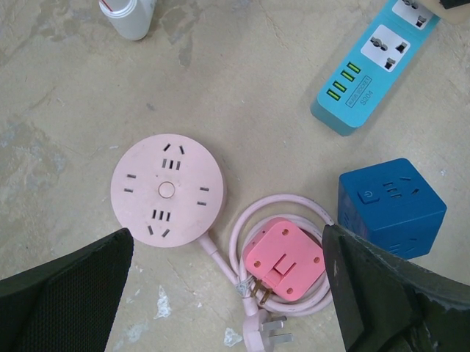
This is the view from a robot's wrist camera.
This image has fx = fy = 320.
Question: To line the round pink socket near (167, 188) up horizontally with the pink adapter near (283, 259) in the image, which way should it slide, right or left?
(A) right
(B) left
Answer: A

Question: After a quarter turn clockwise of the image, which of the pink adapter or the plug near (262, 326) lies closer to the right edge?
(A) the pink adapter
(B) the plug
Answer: A

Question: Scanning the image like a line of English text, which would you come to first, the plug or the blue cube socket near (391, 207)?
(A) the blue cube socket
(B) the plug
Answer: B

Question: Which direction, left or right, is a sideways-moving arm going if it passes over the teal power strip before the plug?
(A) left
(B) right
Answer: A

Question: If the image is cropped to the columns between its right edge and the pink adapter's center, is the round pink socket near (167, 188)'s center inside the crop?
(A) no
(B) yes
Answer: A

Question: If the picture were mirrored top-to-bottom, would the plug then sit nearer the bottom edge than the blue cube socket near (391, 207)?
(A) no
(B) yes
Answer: A

